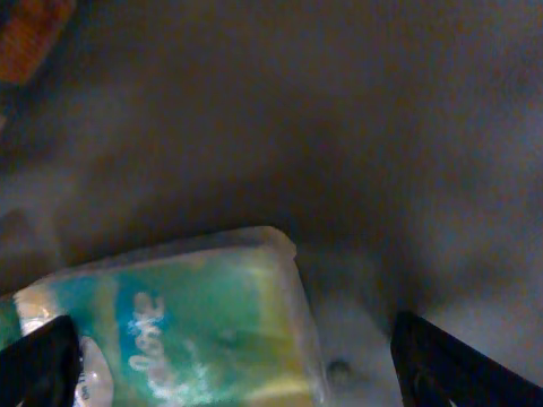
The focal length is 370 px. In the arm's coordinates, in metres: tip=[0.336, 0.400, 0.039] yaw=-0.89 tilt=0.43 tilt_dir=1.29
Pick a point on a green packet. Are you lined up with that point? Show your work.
Green packet: pixel (192, 320)
Spot straight below the gripper: (234, 334)
Offset right in the picture ≈ -0.008 m
Offset up in the picture ≈ 0.006 m
Picture right, in the arm's axes = (cos(yaw), sin(yaw)) = (cos(-0.89), sin(-0.89)) = (0.629, -0.777)
Picture up, in the arm's axes = (-sin(yaw), cos(yaw)) = (0.777, 0.629)
Move = offset right * picture right + offset up * picture up = -0.008 * (0.629, -0.777) + 0.006 * (0.777, 0.629) = (0.000, 0.010) m
Goal = tip + move = (0.336, 0.400) + (0.000, 0.010) = (0.336, 0.410) m
Length of the move = sqrt(0.000^2 + 0.010^2) = 0.010 m
Lined up (within 0.02 m)? 0.010 < 0.02, so yes
